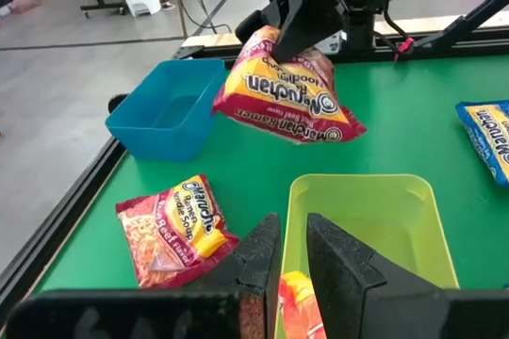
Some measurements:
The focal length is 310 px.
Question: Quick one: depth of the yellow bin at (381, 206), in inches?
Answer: Depth: 12.2 inches.

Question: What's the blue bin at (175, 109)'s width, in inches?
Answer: It measures about 8.1 inches.

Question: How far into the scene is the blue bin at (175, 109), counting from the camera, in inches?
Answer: Maybe 21.1 inches.

